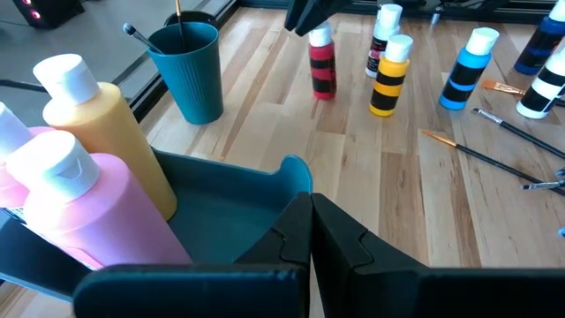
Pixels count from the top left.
Give me the depth of the red paint bottle at 322,71. Answer in centimetres. Close to 37.2cm.
The yellow squeeze bottle at 110,132 — depth? Answer in centimetres. 19.2cm from the camera.
If you stretched a string from the pink squeeze bottle at 97,199 straight to the red paint bottle at 322,71, how long would it be? Answer in centimetres. ~30.5cm
What is the direct line distance between the teal cup at 190,71 and the yellow squeeze bottle at 110,132? Answer in centimetres. About 14.5cm.
Is the pink squeeze bottle at 97,199 out past 20cm from the camera? No.
More than 20cm between the camera and the teal cup at 190,71? Yes.
